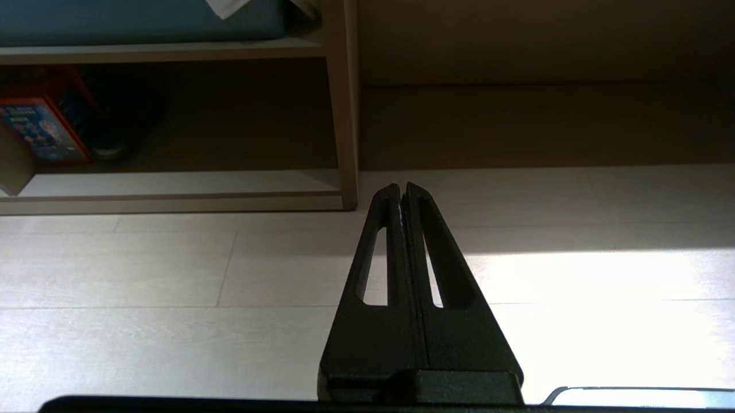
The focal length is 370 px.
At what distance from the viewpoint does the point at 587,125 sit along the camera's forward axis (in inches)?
42.86

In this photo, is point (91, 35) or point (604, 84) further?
point (604, 84)

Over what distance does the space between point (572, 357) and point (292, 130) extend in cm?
82.8

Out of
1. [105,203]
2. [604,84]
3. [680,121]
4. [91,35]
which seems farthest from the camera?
[604,84]

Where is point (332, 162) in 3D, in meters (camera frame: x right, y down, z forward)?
(-0.087, -0.117, 0.930)

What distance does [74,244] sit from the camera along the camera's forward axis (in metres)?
0.895

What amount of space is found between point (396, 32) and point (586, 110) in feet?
2.039

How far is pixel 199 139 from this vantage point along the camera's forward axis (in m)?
1.000

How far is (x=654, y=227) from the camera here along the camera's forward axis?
86.9 centimetres

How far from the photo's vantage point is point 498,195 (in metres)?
0.944

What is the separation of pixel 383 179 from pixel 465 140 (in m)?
0.287

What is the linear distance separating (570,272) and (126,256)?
100.7 centimetres

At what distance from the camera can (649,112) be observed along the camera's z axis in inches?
44.09

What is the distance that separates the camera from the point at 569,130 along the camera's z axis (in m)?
1.081

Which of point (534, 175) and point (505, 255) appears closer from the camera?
point (505, 255)

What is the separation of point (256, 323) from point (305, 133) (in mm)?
502

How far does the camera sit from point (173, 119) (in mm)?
1058

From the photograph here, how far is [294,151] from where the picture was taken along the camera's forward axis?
95.8cm

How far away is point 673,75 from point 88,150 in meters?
1.716

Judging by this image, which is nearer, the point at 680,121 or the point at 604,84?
the point at 680,121

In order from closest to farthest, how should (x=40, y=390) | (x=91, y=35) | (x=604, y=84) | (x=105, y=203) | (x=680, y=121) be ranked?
(x=91, y=35)
(x=40, y=390)
(x=105, y=203)
(x=680, y=121)
(x=604, y=84)

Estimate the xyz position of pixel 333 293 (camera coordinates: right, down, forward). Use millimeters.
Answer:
(-73, 181, 798)

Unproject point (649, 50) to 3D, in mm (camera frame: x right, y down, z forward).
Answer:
(853, -479, 1124)
